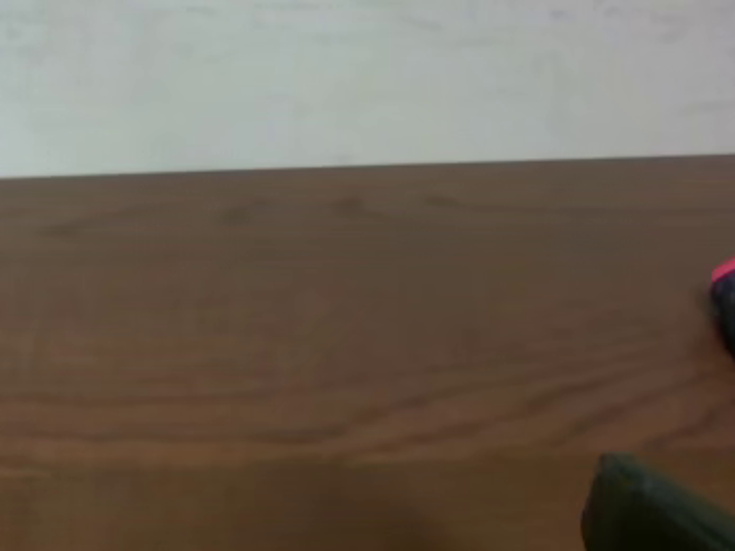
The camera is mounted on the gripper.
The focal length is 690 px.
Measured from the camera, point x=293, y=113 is 23.1in away.
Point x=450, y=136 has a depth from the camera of 24.6in.
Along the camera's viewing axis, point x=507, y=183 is 24.0in out.
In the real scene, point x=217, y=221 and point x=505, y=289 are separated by 8.5in, point to point.
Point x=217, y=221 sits 20.5in from the camera.
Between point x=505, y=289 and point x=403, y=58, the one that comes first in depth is point x=505, y=289.
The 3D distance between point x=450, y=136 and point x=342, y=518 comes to 15.9in.
